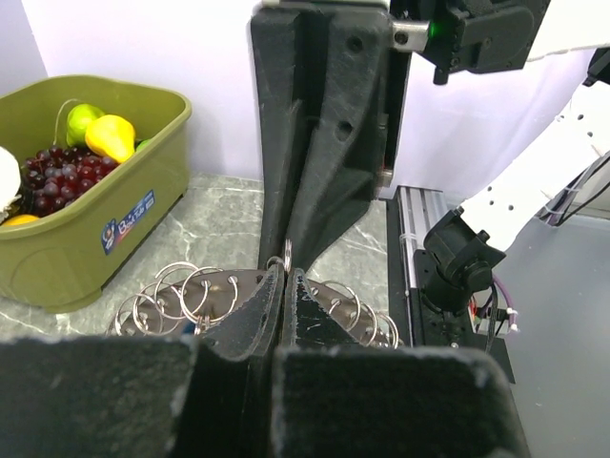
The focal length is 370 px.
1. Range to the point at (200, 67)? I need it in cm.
Around 66.4cm
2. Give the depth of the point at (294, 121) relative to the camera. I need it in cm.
Around 16.6cm
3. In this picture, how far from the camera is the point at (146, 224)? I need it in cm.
Around 56.6cm
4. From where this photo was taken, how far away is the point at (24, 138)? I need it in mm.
Around 604mm
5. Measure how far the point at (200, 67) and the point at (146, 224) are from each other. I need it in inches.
Around 12.0in
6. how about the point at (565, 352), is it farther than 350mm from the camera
Yep
